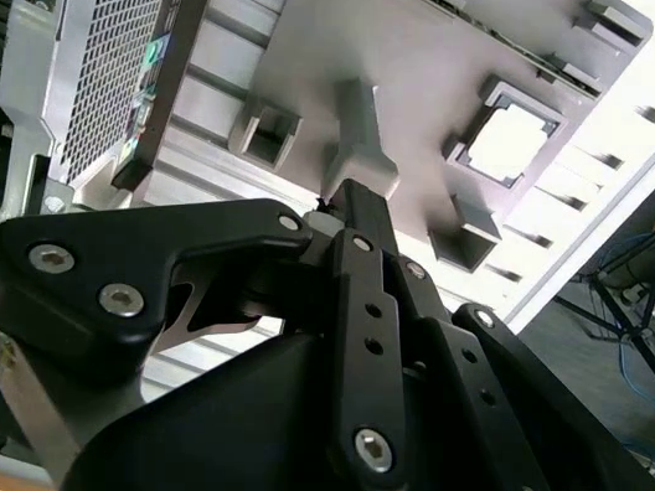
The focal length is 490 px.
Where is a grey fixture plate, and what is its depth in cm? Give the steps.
Location: (344, 27)
Opposite edges: (286, 6), (571, 135)
Size in the image = sqrt((571 - 286)**2 + (135 - 6)**2) = 313 px
Actual size ~ 21.6 cm
Depth = focal length * actual size / size in the image = 490 * 21.6 / 313 = 33.8 cm
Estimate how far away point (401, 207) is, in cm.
38.4
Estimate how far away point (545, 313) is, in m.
1.49
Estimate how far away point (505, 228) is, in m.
0.40
